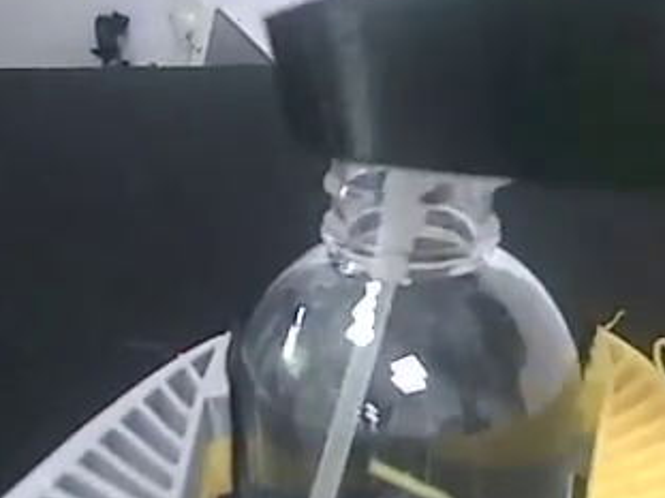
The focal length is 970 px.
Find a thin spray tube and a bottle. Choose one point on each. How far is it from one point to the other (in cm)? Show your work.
Thin spray tube: at (400, 225), depth ≈ 11.5 cm
Bottle: at (405, 349), depth ≈ 11.4 cm
Difference across the image ≈ 1.5 cm
Depth difference = 11.5 − 11.4 = 0.1 cm
Distance = √(difference across the image² + depth difference²) = √(1.5² + 0.1²) = 1.5 cm
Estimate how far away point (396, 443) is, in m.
0.112
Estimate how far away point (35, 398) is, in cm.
31.7
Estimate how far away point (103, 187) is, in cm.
43.9
